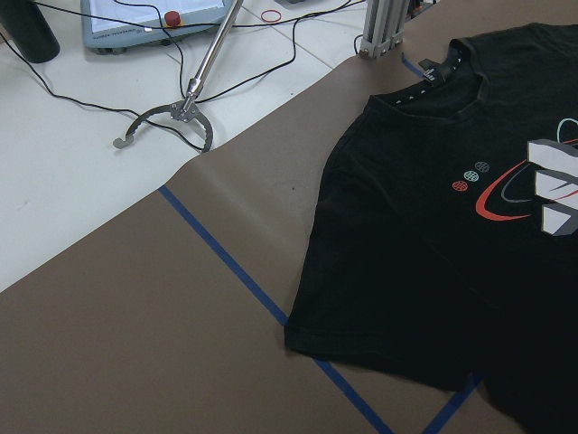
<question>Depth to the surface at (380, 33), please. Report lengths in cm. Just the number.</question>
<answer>60.1</answer>
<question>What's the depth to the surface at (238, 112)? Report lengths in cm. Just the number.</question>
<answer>73.5</answer>
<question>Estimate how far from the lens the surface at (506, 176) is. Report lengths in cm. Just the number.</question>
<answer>52.5</answer>
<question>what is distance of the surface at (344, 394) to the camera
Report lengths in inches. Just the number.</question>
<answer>15.8</answer>
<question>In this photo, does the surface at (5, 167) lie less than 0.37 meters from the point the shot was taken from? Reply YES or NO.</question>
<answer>NO</answer>
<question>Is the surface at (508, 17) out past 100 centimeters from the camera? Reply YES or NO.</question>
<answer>NO</answer>
